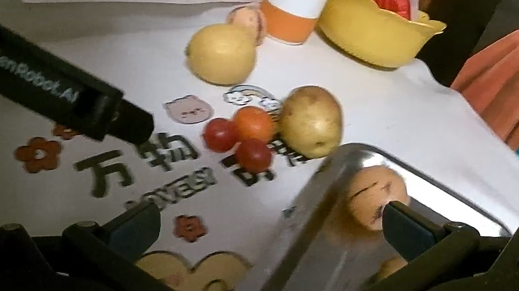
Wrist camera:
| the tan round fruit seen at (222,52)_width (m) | 0.061 |
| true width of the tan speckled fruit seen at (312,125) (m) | 0.047 |
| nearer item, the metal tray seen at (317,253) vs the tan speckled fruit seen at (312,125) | metal tray |
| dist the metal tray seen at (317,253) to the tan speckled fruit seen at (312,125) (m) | 0.091 |
